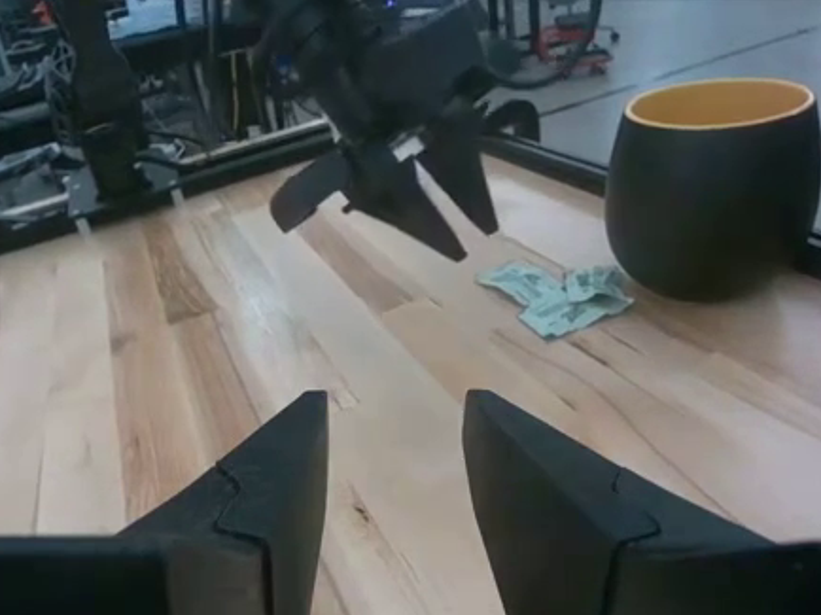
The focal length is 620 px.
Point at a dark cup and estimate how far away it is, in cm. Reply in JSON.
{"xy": [712, 190], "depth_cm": 30.4}
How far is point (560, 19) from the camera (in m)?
3.706
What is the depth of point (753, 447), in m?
0.262
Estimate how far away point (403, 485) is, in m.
0.283
